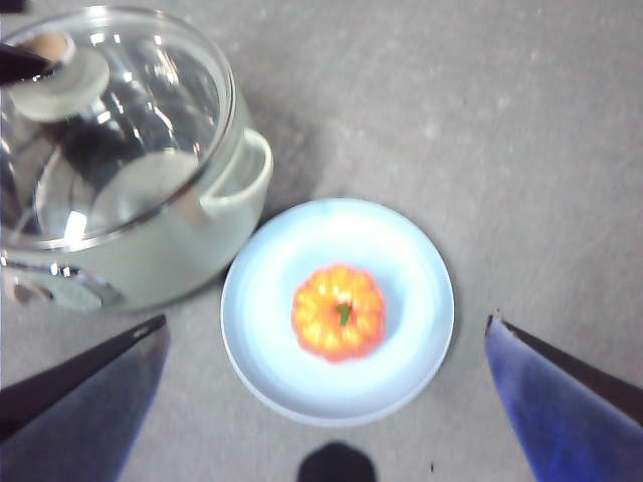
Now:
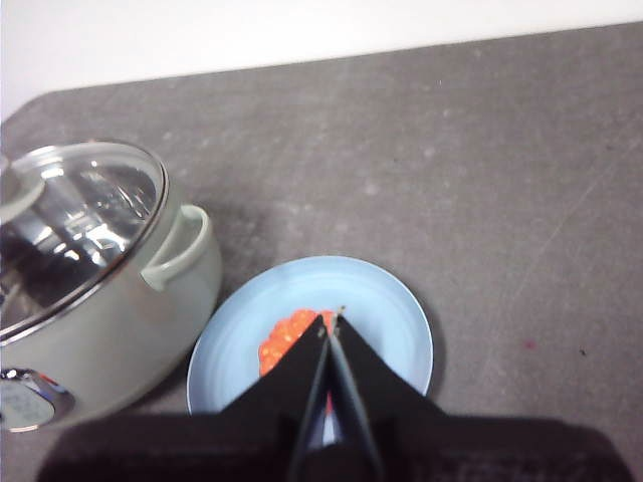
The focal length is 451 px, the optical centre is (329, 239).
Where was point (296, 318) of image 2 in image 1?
[334, 272]
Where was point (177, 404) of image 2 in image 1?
[207, 310]
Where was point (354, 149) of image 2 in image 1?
[424, 73]
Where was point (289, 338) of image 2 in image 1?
[324, 292]
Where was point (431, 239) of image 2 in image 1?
[477, 208]
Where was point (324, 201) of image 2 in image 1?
[379, 130]
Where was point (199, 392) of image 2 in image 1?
[230, 306]
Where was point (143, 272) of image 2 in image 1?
[202, 200]
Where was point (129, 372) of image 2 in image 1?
[172, 281]
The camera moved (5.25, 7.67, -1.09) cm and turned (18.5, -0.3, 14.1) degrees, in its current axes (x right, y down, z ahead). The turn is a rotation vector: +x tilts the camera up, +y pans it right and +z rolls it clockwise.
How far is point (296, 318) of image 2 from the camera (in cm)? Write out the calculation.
Same point in image 1: (334, 272)
Lens distortion: small
Corrected for the turn = (334, 272) rotated by (-18.5, 0.3, -14.1) degrees = (364, 423)
Shift in y = 423 - 318 = 105 px
Pixels from centre = 423 - 239 = 184 px
Depth = (focal length · move down - pixels from centre · move ahead) / shift = (451 · 7.67 - 184 · (-1.09)) / 105 = (3459.17 - (-200.56)) / 105 = 3659.73 / 105 = 34.9 cm
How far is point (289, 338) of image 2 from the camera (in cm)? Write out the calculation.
Same point in image 1: (324, 292)
Lens distortion: small
Corrected for the turn = (324, 292) rotated by (-18.5, 0.3, -14.1) degrees = (359, 449)
Shift in y = 449 - 338 = 111 px
Pixels from centre = 449 - 239 = 210 px
Depth = (focal length · move down - pixels from centre · move ahead) / shift = (451 · 7.67 - 210 · (-1.09)) / 111 = (3459.17 - (-228.9)) / 111 = 3688.07 / 111 = 33.2 cm
